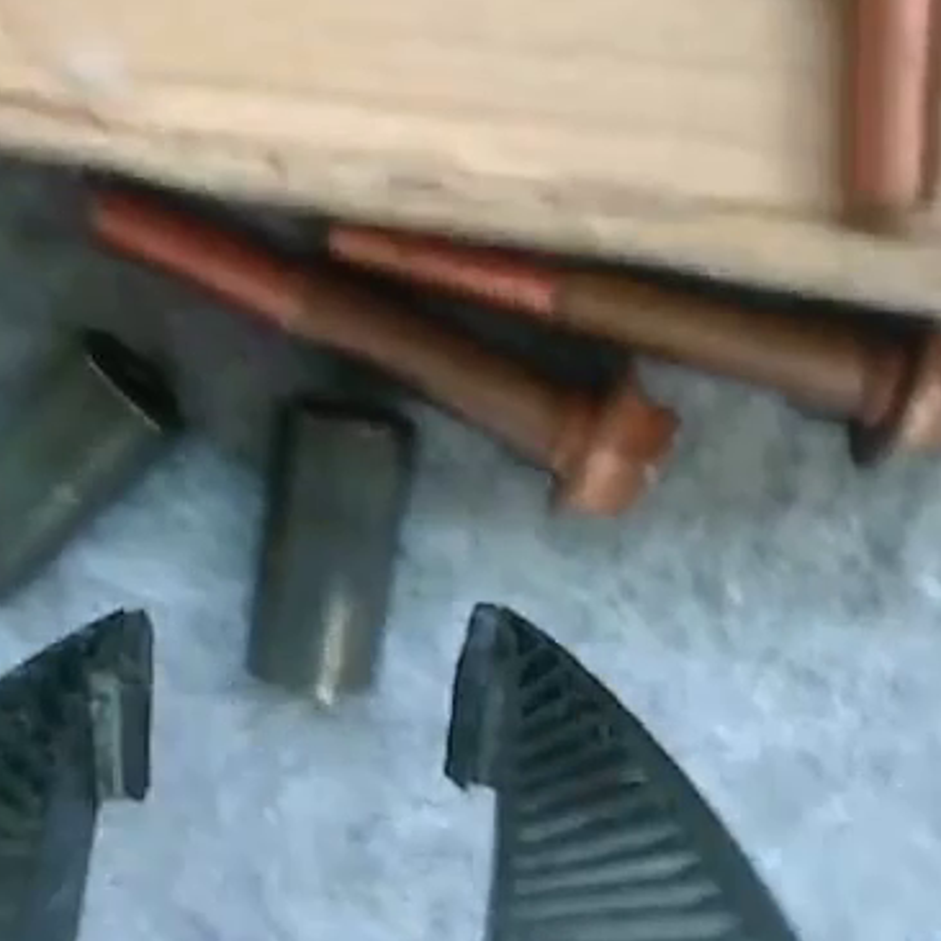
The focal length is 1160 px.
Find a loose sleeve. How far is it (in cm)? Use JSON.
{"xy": [327, 546], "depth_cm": 15.3}
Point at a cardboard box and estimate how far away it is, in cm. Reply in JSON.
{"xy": [237, 1], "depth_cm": 14.4}
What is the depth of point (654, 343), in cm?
13.7
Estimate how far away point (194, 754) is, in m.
0.162
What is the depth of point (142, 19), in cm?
14.7
